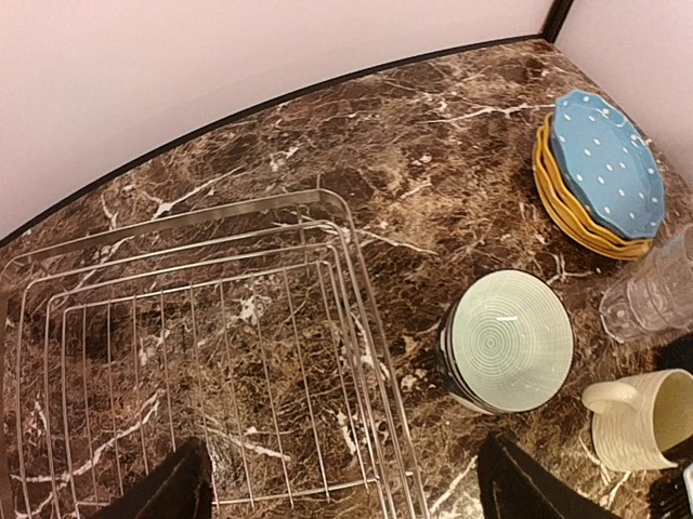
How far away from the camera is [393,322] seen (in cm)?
33.9

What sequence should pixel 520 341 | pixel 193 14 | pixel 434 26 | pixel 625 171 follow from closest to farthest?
pixel 520 341 → pixel 193 14 → pixel 625 171 → pixel 434 26

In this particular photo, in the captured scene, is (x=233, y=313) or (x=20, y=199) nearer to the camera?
(x=233, y=313)

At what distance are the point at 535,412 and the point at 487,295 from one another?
0.140 meters

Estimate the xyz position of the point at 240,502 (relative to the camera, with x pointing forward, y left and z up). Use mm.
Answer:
(267, 83, -208)

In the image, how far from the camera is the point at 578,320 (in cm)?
33.9

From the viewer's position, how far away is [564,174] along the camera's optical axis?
1.073 ft

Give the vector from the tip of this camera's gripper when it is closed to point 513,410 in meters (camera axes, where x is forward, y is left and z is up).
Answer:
(0.142, -0.126, -0.055)

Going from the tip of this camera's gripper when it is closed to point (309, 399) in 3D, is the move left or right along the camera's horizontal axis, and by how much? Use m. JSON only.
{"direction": "left", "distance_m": 0.027}

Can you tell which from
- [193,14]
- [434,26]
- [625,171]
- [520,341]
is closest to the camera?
[520,341]

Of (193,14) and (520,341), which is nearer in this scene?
(520,341)

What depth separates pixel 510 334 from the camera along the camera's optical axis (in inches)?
11.11

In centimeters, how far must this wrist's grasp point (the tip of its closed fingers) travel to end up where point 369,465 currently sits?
22.8

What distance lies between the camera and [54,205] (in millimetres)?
409

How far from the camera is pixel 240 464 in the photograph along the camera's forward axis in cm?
28.1

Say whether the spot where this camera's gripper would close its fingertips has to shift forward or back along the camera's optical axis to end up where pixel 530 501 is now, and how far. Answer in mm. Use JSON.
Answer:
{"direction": "back", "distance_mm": 31}

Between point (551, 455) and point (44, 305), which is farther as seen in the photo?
point (44, 305)

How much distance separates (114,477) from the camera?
0.266 m

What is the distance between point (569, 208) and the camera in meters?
0.345

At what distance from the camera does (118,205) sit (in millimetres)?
389

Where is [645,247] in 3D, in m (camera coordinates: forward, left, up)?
(0.337, -0.369, 0.016)

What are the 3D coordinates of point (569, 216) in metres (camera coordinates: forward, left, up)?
(0.349, -0.252, 0.048)

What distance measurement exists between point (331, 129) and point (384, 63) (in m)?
0.188

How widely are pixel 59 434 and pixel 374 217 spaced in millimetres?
408

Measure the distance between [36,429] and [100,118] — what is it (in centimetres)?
36.3

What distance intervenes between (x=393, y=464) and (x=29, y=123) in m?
0.522

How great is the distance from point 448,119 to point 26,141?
53.6cm
